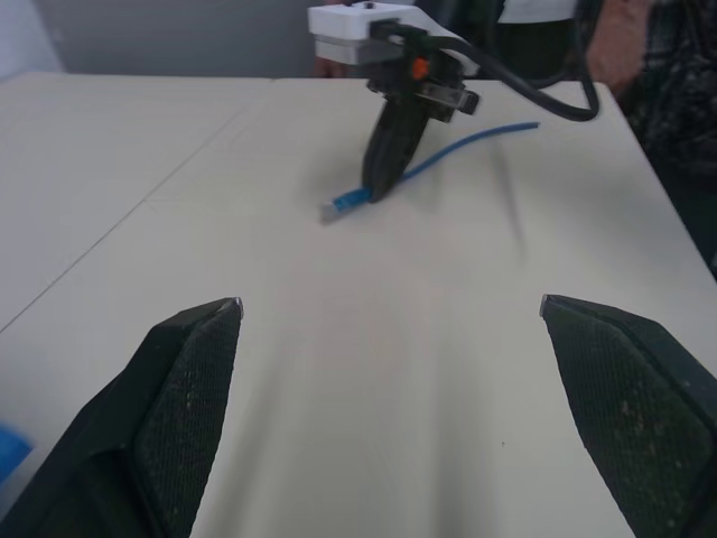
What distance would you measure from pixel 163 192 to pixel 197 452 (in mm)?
342

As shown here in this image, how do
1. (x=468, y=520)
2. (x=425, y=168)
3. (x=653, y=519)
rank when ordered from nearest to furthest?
1. (x=653, y=519)
2. (x=468, y=520)
3. (x=425, y=168)

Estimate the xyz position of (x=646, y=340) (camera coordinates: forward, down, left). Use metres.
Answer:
(0.071, 0.011, -0.047)

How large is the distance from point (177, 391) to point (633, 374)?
0.235 feet

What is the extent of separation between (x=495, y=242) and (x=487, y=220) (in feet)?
0.086

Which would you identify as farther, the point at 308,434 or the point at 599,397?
the point at 308,434

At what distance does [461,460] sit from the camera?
0.185 metres

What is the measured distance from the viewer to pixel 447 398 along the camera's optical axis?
0.208m

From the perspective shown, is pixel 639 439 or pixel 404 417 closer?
pixel 639 439

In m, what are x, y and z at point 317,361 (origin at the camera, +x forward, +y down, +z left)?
(0.226, 0.046, 0.021)

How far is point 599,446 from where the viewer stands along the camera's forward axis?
7.8cm

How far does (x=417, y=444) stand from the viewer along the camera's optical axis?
19.2 centimetres

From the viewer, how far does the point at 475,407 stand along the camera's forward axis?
0.204 meters

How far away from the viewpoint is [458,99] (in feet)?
0.879

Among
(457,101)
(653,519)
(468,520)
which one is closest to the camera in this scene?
(653,519)

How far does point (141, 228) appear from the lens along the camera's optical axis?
333 millimetres

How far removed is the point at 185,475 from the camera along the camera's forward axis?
0.069m

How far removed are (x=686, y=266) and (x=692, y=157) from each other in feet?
2.769

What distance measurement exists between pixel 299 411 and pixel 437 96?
0.200 metres

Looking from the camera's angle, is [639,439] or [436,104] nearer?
[639,439]

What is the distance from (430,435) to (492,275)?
0.378 feet

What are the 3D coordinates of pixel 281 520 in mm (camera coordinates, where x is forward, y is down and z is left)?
(170, 97, 30)

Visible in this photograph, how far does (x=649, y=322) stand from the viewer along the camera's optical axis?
0.248 feet
